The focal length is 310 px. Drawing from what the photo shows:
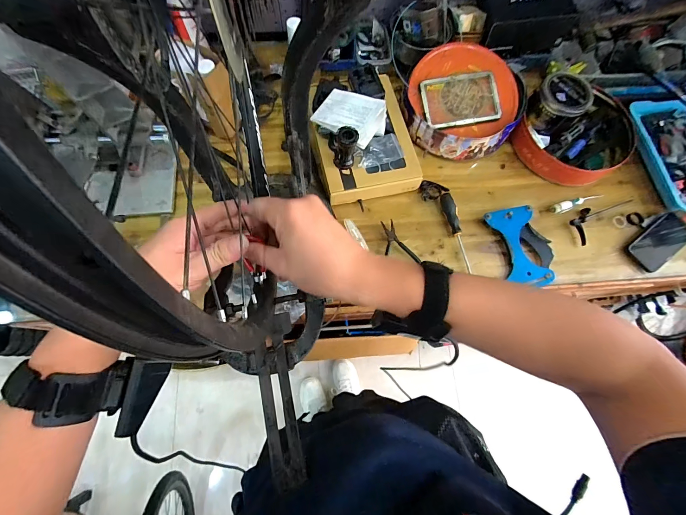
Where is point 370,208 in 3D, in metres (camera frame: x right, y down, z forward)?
(0.065, -0.118, 0.745)

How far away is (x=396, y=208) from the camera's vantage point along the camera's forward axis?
751 millimetres

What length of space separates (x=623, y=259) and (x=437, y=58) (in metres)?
0.670

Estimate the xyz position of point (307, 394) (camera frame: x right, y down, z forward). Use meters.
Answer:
(-0.152, 0.580, 1.313)

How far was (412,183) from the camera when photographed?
73.5 centimetres

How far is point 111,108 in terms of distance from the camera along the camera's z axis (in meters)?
0.632

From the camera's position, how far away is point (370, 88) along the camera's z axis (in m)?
0.763

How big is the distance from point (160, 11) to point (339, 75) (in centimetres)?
61.7

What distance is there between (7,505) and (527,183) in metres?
0.965

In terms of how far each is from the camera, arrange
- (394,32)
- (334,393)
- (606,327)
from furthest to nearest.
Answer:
(334,393) → (394,32) → (606,327)

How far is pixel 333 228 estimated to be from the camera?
0.879ft

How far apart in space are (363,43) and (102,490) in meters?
1.847

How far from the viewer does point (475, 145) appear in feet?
2.451

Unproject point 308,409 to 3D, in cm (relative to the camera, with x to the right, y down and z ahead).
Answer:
(-14.5, 62.8, 128.1)

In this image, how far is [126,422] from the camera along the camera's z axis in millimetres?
261

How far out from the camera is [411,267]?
26.6cm

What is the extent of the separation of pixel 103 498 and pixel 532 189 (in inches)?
71.43

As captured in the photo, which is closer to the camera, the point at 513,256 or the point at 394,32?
the point at 513,256

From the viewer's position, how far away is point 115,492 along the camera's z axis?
3.827 ft

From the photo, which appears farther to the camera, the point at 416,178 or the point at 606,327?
the point at 416,178

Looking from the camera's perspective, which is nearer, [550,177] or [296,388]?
[550,177]

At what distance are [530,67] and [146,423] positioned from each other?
1.865m

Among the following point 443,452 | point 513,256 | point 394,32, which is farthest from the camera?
point 394,32
